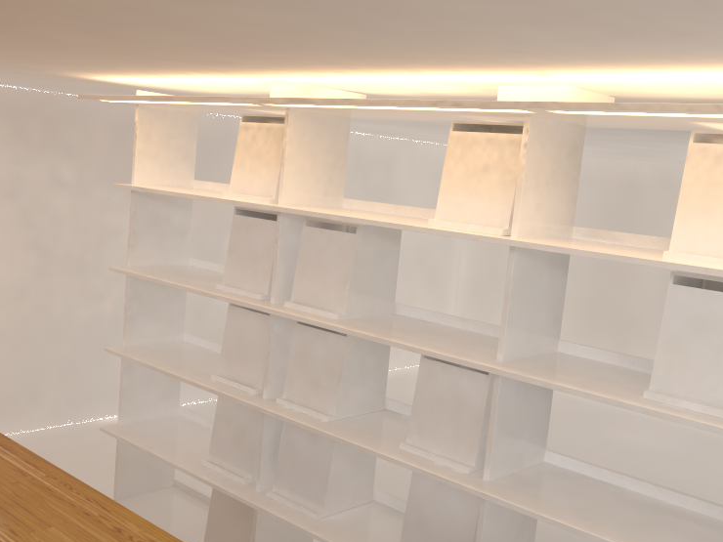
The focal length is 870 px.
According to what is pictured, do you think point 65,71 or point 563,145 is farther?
point 65,71

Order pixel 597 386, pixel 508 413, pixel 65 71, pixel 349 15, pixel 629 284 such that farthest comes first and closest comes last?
1. pixel 629 284
2. pixel 65 71
3. pixel 508 413
4. pixel 597 386
5. pixel 349 15

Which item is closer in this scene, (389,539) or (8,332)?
(389,539)

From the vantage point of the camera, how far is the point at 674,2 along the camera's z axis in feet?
3.81

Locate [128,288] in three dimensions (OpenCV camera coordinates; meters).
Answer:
(-0.94, 0.07, 3.47)

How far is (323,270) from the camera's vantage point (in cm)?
278

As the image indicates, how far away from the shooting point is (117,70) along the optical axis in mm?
2914

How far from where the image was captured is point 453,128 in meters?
2.46

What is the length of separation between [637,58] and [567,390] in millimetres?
801

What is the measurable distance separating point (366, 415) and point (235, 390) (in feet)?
1.59

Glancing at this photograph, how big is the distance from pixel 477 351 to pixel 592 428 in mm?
3705

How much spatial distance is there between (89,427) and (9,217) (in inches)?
49.6

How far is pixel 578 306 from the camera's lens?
667 centimetres

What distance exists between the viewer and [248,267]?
302cm

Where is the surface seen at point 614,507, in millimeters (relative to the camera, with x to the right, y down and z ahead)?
(646, 605, 2225)

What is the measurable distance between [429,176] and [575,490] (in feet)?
15.7

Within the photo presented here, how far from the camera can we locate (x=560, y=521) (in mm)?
2098

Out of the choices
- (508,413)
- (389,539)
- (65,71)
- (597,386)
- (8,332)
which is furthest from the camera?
(8,332)

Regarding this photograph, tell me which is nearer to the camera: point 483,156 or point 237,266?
point 483,156

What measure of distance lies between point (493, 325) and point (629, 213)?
408 cm

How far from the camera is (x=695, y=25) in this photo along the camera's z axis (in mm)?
1305

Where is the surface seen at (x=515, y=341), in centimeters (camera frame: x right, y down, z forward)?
(41, 19, 232)

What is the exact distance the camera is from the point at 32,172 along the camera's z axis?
176 inches
